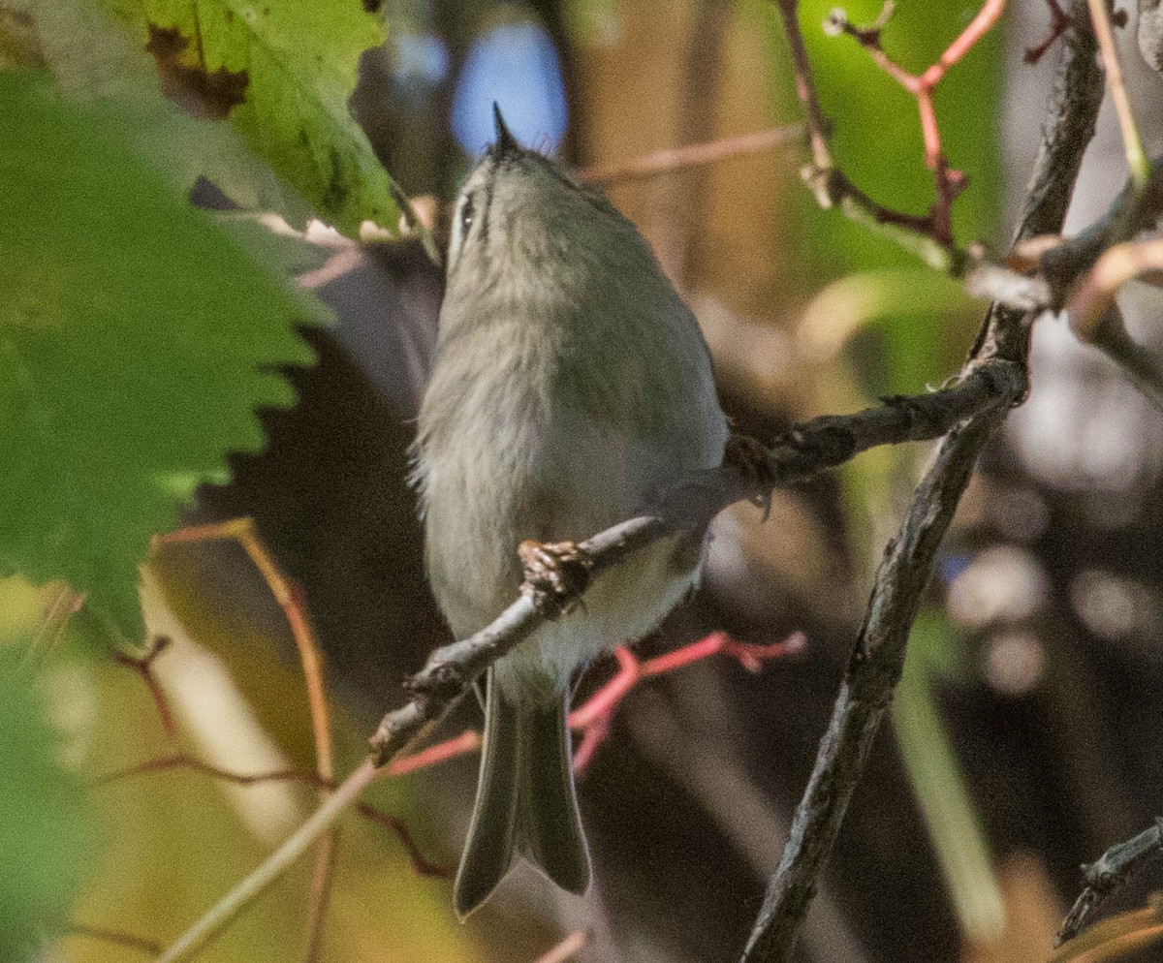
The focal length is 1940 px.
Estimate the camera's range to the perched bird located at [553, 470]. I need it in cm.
26.0

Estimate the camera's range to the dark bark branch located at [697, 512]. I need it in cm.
23.0

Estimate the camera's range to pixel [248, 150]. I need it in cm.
19.8

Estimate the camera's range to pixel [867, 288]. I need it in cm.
28.2

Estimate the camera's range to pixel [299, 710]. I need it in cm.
27.5

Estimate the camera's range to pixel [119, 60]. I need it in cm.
19.5

